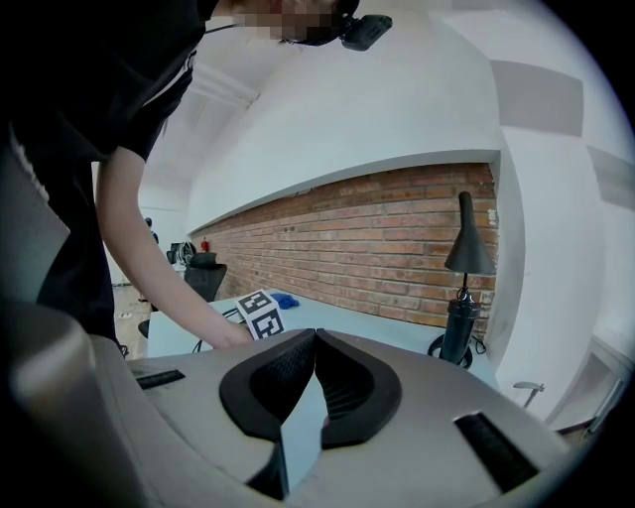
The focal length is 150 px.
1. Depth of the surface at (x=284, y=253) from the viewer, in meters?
approx. 1.037 m
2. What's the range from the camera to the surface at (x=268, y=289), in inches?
approx. 45.4 in
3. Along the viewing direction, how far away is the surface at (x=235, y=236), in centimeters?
approx. 150.0 cm
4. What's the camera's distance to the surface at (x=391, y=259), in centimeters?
approx. 63.0 cm
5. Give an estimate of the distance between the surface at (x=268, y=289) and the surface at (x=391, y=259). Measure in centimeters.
approx. 93.8 cm
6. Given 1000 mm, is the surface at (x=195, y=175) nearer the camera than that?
nope
